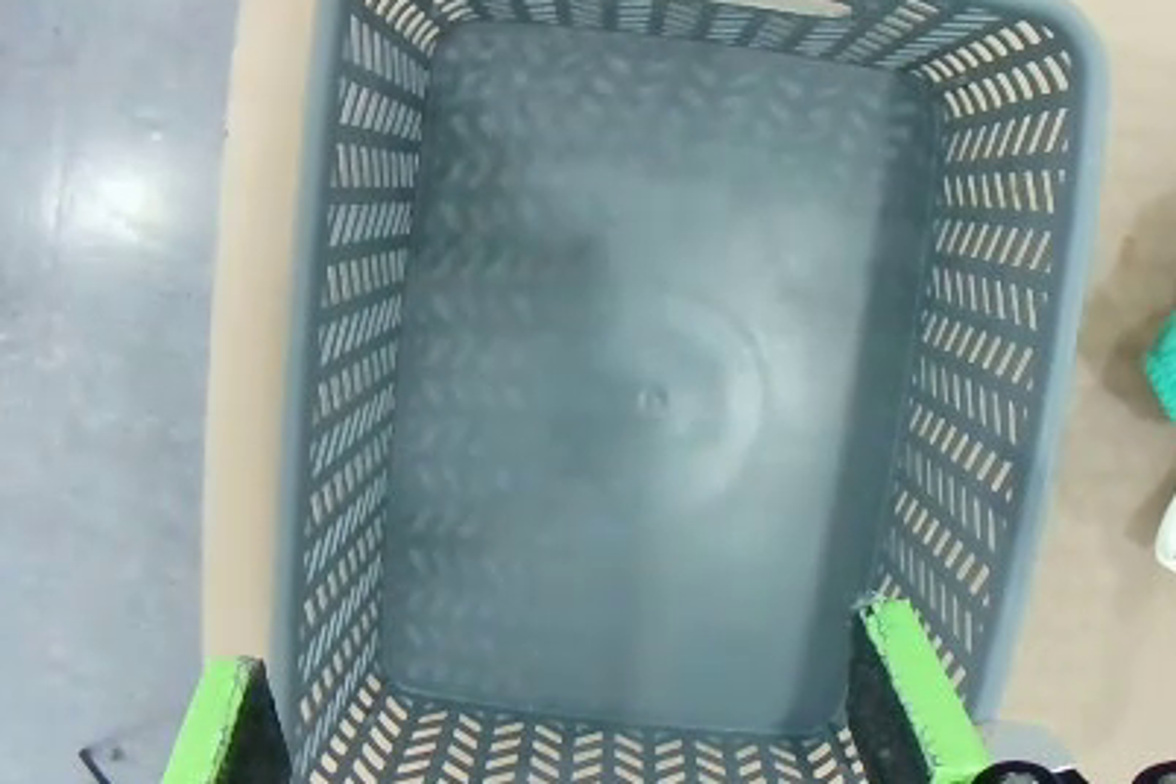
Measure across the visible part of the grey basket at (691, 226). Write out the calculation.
True size: about 22.0 cm
Edges: (291, 388), (1049, 459)
Size in the image = sqrt((1049 - 291)^2 + (459 - 388)^2) = 761 px
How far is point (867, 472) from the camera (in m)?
0.41
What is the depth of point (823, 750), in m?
0.42
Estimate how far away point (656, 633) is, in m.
0.43
